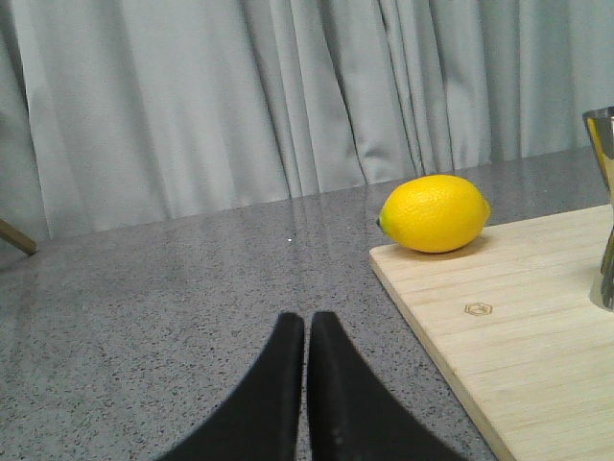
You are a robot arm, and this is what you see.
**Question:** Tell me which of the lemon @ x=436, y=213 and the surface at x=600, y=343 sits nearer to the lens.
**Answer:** Closer: the surface at x=600, y=343

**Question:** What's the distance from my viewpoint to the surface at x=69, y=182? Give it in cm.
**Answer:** 69.9 cm from the camera.

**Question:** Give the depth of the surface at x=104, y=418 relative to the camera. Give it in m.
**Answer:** It's about 0.289 m away.

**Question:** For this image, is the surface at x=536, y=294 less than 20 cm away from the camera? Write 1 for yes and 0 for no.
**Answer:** 0

